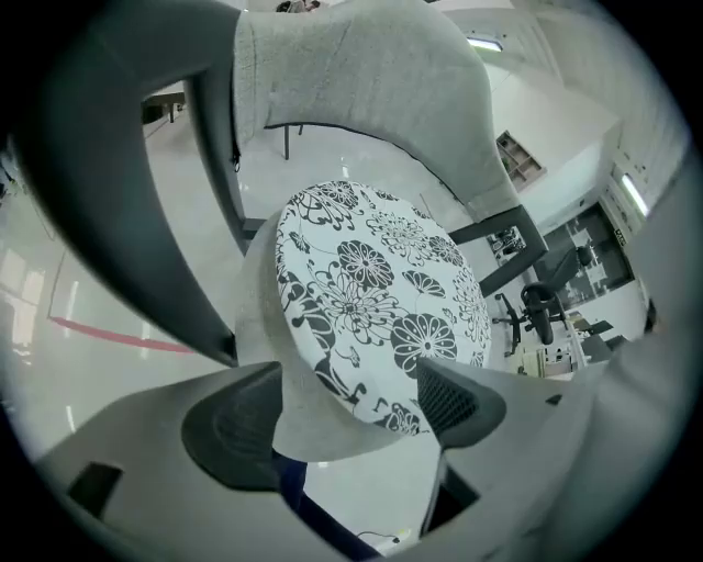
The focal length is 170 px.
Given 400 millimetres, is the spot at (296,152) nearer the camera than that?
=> no
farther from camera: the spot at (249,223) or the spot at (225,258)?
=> spot at (225,258)
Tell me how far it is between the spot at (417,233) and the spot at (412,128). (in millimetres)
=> 196
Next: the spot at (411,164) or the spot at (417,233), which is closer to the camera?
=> spot at (417,233)
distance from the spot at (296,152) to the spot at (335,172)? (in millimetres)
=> 304
